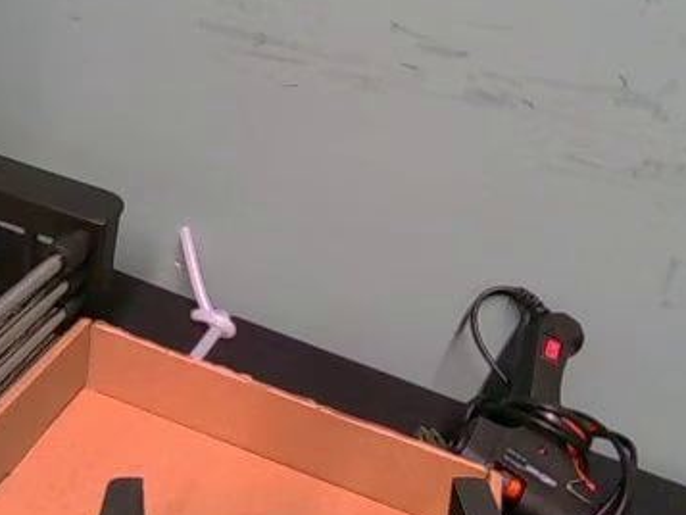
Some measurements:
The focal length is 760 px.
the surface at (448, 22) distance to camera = 0.36 meters
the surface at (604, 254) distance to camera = 0.39 meters
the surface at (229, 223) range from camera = 0.44 meters
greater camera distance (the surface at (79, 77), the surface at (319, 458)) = the surface at (79, 77)
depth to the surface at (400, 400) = 0.42 meters
